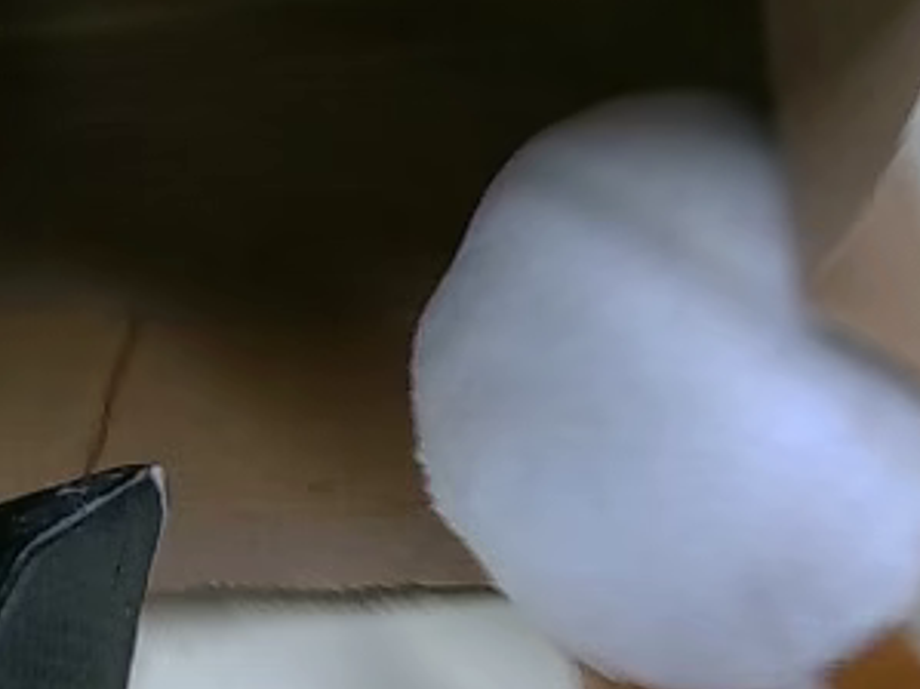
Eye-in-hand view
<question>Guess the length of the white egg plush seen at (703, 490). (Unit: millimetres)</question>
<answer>64 mm</answer>
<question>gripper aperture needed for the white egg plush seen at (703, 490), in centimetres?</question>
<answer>4.3 cm</answer>
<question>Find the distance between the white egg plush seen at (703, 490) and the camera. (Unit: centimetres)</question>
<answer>11.7 cm</answer>
